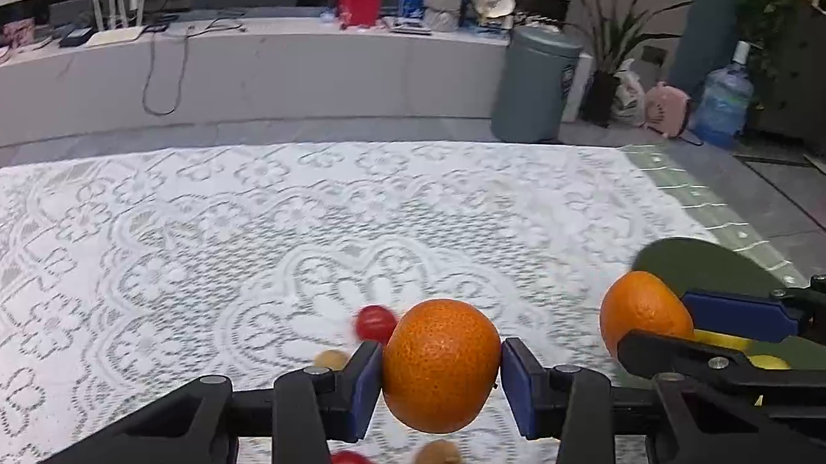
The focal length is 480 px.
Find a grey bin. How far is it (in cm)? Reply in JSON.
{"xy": [540, 63], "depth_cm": 145.9}
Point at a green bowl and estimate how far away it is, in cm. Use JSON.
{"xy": [685, 264], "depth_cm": 36.1}
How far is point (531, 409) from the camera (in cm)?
10.2
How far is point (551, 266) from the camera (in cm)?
43.3
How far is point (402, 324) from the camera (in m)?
0.148
